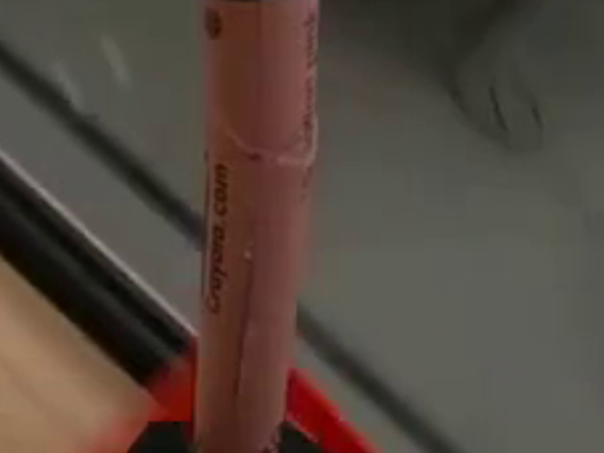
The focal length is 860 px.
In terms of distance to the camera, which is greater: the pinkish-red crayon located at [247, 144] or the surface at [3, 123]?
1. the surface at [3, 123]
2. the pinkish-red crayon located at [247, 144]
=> 1
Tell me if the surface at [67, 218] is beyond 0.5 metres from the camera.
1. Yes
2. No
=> 2
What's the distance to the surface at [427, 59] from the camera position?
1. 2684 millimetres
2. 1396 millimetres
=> 1
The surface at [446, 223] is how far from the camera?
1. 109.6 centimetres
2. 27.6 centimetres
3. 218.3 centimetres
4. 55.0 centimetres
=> 3
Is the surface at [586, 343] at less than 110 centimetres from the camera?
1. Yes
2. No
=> 2
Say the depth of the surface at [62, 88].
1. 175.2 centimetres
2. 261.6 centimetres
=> 1
